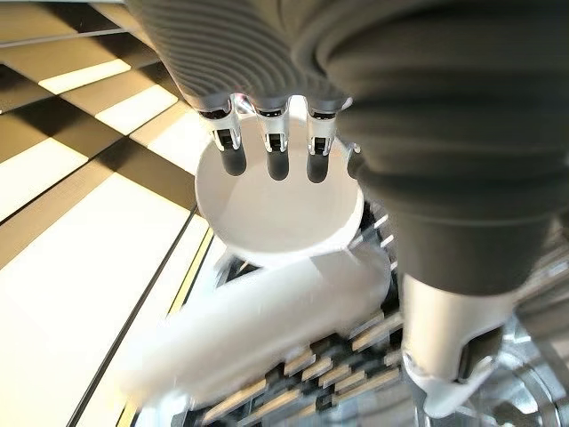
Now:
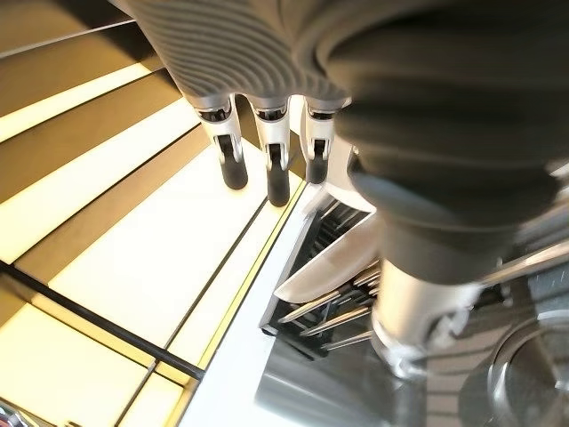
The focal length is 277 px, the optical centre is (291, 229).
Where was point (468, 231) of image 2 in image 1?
on the gripper
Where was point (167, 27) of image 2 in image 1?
on the gripper
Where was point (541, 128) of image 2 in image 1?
on the gripper
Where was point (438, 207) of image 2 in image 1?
on the gripper
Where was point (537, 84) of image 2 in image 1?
on the gripper
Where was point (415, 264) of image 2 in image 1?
on the gripper
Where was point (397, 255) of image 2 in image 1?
on the gripper
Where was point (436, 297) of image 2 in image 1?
on the gripper
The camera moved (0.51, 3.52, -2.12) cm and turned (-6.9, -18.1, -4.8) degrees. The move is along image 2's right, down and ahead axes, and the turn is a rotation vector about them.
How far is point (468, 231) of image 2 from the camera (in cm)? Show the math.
Same point in image 1: it moves with the camera, so can't triangulate
Depth ≈ 6.4 cm
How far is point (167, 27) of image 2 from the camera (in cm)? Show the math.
Same point in image 1: it moves with the camera, so can't triangulate
Depth ≈ 6.5 cm
